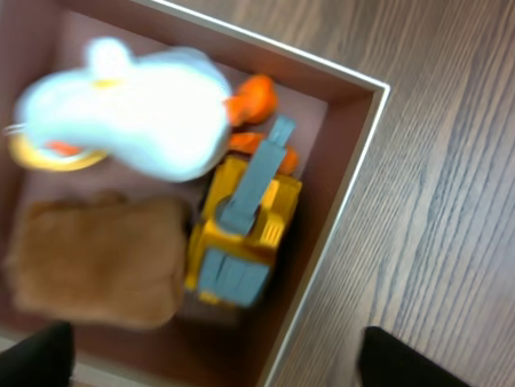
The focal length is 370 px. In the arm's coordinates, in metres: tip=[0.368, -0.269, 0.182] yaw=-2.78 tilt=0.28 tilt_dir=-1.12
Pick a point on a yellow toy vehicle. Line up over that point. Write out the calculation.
Yellow toy vehicle: pixel (251, 204)
Where the gripper would land: (221, 233)
Gap right in the image ≈ 0.014 m
Gap up in the image ≈ 0.017 m
Image right, in the arm's axes = (cos(yaw), sin(yaw)) = (cos(-2.78), sin(-2.78)) = (-0.935, -0.354)
Image up, in the arm's axes = (-sin(yaw), cos(yaw)) = (0.354, -0.935)
Move = gap right × image right + gap up × image up = 0.014 × (-0.935, -0.354) + 0.017 × (0.354, -0.935) = (-0.007, -0.021) m
New position = tip + move = (0.368, -0.269) + (-0.007, -0.021) = (0.361, -0.290) m
Length of the move = √((-0.007)² + (-0.021)²) = 0.022 m
Lined up before moving (within 0.02 m)? 0.022 ≥ 0.02, so no
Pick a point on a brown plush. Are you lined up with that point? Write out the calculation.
Brown plush: pixel (95, 262)
Where the gripper would land: (221, 233)
Gap right in the image ≈ -0.069 m
Gap up in the image ≈ -0.017 m
Image right, in the arm's axes = (cos(yaw), sin(yaw)) = (cos(-2.78), sin(-2.78)) = (-0.935, -0.354)
Image up, in the arm's axes = (-sin(yaw), cos(yaw)) = (0.354, -0.935)
Move = gap right × image right + gap up × image up = -0.069 × (-0.935, -0.354) + (-0.017) × (0.354, -0.935) = (0.058, 0.040) m
New position = tip + move = (0.368, -0.269) + (0.058, 0.040) = (0.426, -0.229) m
Length of the move = √(0.058² + 0.040²) = 0.070 m
Lined up (within 0.02 m)? 0.070 ≥ 0.02, so no
